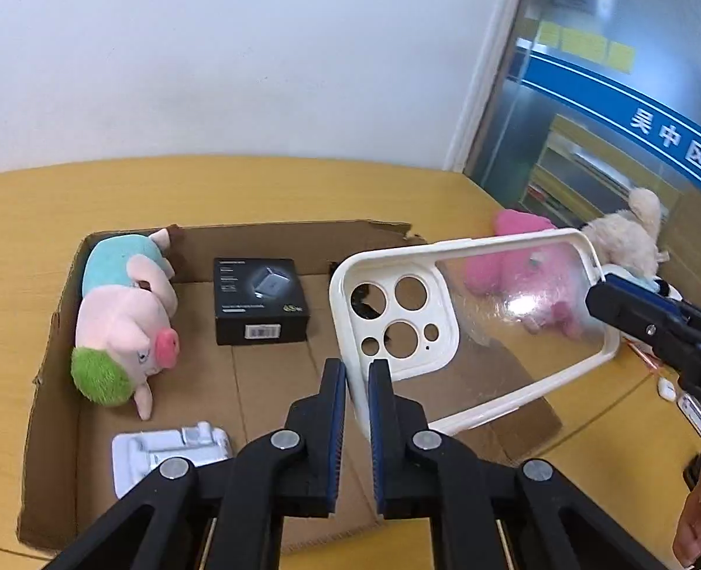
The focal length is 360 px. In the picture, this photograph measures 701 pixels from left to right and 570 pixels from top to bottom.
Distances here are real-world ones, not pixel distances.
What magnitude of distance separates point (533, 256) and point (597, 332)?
0.193 feet

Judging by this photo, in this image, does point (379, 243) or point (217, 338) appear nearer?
point (217, 338)

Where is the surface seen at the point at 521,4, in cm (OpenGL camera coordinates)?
(47.7, 78.3, -69.5)

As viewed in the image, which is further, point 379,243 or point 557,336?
point 379,243

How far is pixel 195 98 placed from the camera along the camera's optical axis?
662mm

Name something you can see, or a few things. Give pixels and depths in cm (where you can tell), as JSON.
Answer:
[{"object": "white plastic tray", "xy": [168, 453]}, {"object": "open cardboard box", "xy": [57, 354], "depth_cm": 23.4}]

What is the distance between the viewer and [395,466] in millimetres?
73

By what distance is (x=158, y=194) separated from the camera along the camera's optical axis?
1.925ft

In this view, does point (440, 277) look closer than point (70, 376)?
Yes

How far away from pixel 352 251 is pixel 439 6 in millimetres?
697

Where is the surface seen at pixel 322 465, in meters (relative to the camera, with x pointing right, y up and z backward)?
(-0.006, -0.041, -0.075)

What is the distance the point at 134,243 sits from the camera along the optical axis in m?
0.319

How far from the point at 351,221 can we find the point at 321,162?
0.437 m

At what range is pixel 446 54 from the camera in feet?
2.540

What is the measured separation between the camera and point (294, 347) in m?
0.397

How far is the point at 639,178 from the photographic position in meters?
0.587

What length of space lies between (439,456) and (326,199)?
0.666m

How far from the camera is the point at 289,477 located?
7.2cm
